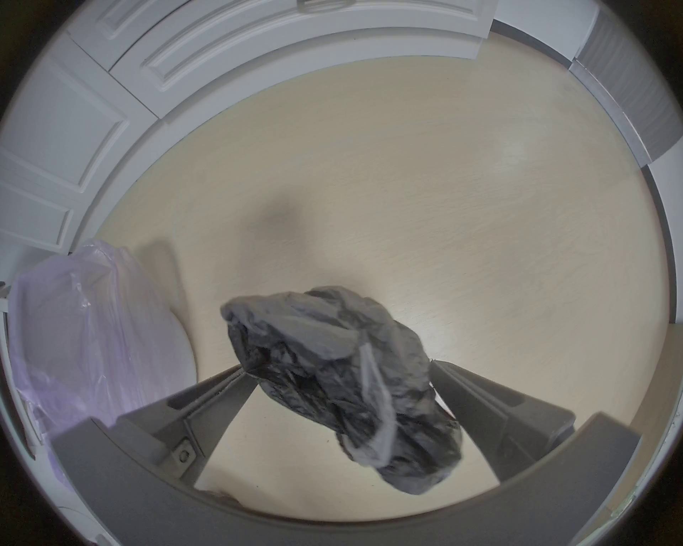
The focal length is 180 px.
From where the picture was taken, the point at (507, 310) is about 176 millimetres away.
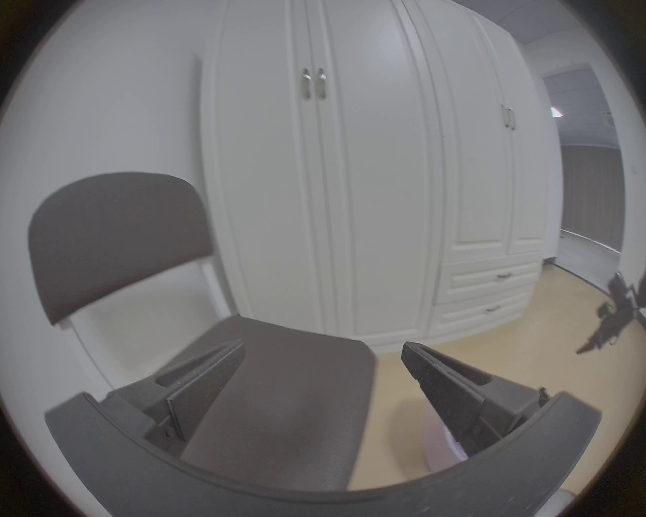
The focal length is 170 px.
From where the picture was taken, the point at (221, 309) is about 399 millimetres away.
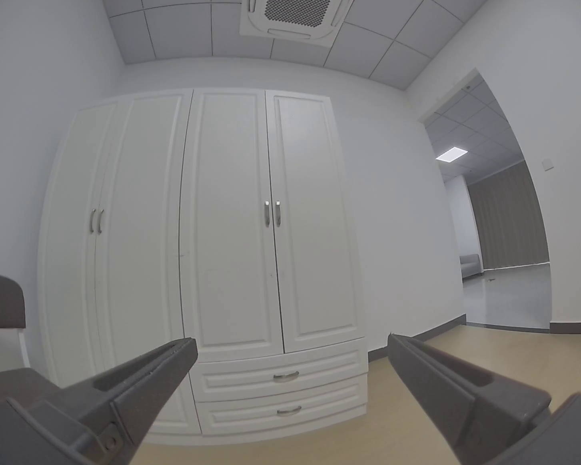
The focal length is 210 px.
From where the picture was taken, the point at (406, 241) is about 1725 millimetres away.
